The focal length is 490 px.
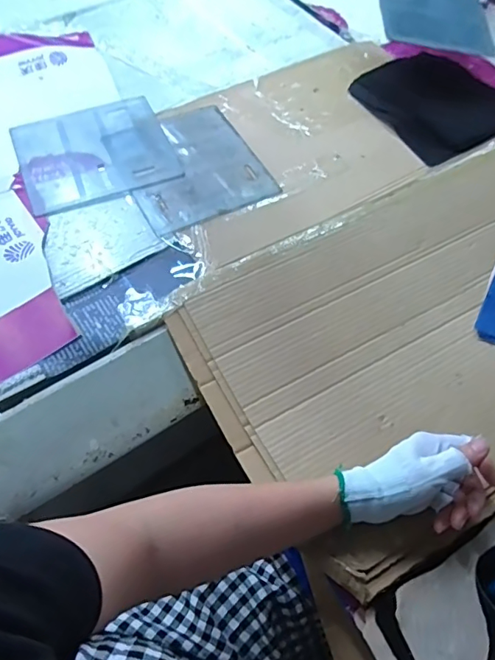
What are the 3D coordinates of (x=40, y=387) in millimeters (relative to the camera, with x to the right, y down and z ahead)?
(-233, 64, 554)

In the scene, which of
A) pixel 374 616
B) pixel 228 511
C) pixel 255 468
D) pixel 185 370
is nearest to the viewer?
pixel 228 511

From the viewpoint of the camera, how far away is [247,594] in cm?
51.5

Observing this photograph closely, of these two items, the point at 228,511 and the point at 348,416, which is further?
the point at 348,416

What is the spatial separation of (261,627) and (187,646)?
0.079 metres

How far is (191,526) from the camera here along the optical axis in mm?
376

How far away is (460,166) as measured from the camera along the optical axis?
716 mm

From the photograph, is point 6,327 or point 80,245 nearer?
point 6,327

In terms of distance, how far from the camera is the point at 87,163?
72.1cm

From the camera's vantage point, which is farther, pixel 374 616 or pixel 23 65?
pixel 23 65

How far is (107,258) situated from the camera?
0.652m

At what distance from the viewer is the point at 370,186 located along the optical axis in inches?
28.80

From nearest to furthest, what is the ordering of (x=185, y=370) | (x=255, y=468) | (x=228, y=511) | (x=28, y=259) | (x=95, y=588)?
1. (x=95, y=588)
2. (x=228, y=511)
3. (x=255, y=468)
4. (x=185, y=370)
5. (x=28, y=259)

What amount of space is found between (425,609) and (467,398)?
0.218 m

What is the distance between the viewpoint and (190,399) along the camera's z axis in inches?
22.59

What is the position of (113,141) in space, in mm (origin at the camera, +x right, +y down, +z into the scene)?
(-204, -286, 744)

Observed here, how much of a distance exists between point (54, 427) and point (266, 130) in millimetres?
544

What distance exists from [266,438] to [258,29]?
789 millimetres

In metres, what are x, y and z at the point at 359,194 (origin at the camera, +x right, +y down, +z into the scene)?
(0.166, -0.201, 0.725)

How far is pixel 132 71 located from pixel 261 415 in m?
0.666

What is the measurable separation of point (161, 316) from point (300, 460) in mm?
228

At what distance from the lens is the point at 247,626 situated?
0.506 meters

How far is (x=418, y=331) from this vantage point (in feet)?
1.942
